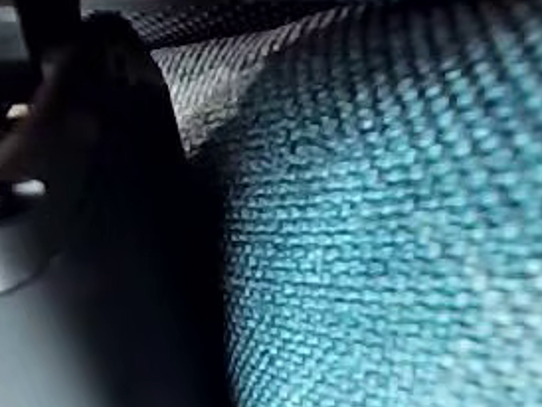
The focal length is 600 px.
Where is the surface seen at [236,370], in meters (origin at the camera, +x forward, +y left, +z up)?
(0.070, 0.004, -0.020)

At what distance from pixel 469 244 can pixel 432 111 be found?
0.013 metres

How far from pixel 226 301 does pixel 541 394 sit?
0.035m

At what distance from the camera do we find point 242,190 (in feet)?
0.222

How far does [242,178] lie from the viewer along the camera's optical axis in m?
0.068

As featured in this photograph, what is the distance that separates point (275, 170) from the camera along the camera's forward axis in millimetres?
65

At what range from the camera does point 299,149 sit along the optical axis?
0.063 meters

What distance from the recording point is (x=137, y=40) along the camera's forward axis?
6.5 centimetres

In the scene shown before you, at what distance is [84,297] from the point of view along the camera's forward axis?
61 millimetres

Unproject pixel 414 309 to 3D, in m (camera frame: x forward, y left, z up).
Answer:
(0.056, -0.014, -0.010)

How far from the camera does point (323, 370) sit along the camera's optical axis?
6.2 cm

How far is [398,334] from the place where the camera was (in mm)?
57

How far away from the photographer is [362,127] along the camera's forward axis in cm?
5.9

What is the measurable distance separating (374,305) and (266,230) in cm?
1.5

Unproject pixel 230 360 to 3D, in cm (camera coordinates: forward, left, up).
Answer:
(7.1, 0.5, -1.9)
